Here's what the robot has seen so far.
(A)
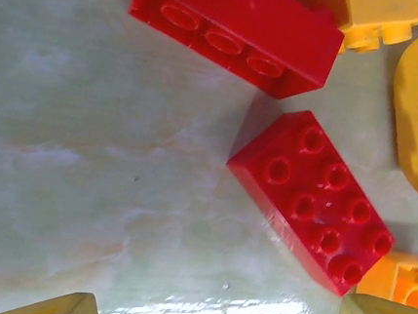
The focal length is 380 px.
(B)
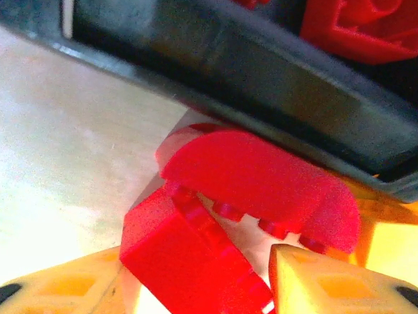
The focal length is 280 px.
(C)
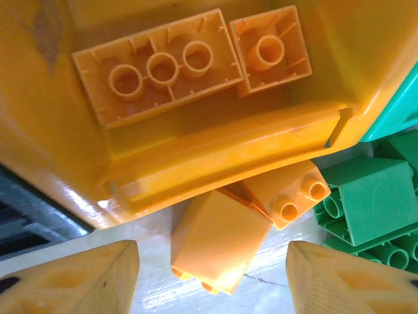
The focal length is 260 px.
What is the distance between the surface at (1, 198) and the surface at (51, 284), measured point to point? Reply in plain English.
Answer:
Straight-line distance, the surface at (1, 198) to the surface at (51, 284): 27 millimeters.
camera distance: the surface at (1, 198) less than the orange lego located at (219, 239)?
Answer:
yes
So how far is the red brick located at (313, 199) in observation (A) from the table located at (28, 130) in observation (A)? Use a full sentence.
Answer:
Measured point to point, the red brick located at (313, 199) in observation (A) and the table located at (28, 130) in observation (A) are 97 millimeters apart.
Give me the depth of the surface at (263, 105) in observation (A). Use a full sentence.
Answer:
From where the picture was taken, the surface at (263, 105) in observation (A) is about 148 millimeters away.
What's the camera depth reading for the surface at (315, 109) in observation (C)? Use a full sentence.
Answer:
The range from the camera to the surface at (315, 109) in observation (C) is 102 millimeters.
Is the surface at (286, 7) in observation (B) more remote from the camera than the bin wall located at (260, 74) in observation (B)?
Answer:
yes
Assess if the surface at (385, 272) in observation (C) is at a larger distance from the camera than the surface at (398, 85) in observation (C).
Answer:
no
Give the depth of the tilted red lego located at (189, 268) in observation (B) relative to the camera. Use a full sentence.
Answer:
The tilted red lego located at (189, 268) in observation (B) lies at roughly 76 millimeters from the camera.
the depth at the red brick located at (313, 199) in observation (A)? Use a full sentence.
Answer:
The red brick located at (313, 199) in observation (A) appears at a camera distance of 130 millimeters.
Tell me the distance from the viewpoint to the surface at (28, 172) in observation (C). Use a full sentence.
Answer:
The camera sees the surface at (28, 172) in observation (C) at a depth of 65 millimeters.
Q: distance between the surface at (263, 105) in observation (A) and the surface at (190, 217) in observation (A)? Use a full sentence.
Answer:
Measured in 3D, the distance from the surface at (263, 105) in observation (A) to the surface at (190, 217) in observation (A) is 51 millimeters.
